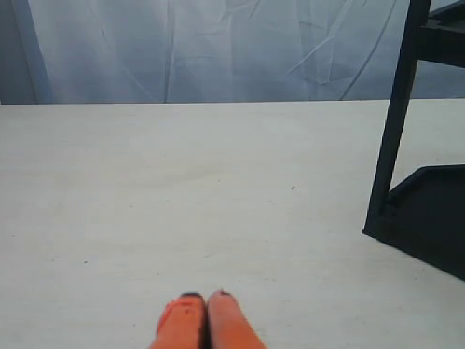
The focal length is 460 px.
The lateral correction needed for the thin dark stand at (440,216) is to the right.
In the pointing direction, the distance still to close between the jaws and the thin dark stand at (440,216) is 286 millimetres.
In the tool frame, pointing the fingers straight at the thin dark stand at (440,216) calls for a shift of 214 millimetres to the right and 86 millimetres down.
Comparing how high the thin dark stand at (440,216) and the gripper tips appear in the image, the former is higher.
